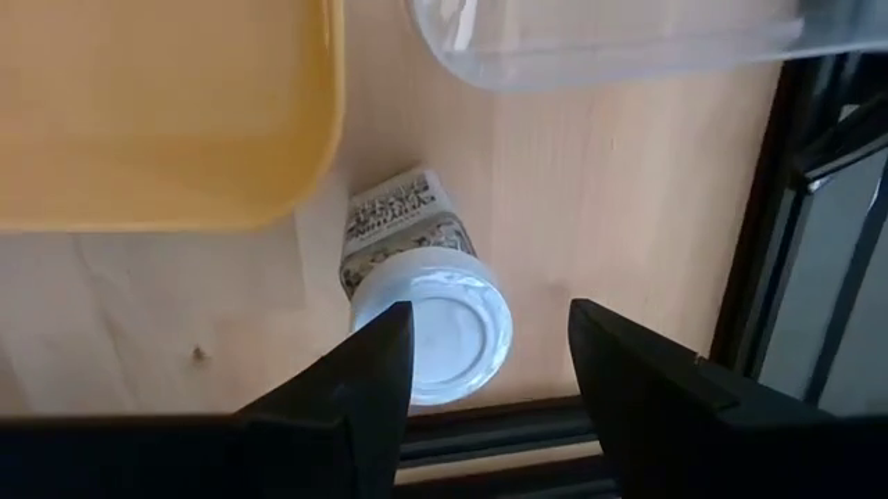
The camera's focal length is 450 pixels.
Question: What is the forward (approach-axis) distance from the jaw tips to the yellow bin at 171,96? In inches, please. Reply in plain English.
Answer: The approach-axis offset between the TCP and the yellow bin at 171,96 is 3.8 in.

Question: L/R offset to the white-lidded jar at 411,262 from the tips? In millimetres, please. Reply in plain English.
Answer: The left/right displacement of the white-lidded jar at 411,262 relative to the tool tip is 20 mm to the left.

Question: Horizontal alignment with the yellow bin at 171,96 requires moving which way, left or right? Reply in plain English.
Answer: To grasp the yellow bin at 171,96, the jaws have to slide left.

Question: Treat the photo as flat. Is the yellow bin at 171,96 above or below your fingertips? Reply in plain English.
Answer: The yellow bin at 171,96 appears above the fingertips in the photo.

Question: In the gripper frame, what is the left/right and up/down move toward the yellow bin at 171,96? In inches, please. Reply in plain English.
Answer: To line the gripper up with the yellow bin at 171,96 in its own frame, it should move 4.8 in to the left and 2.0 in up.

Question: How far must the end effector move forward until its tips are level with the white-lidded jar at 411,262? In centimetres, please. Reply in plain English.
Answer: Only counting the approach direction, the white-lidded jar at 411,262 is forward of the fingertip plane by 2.8 cm.

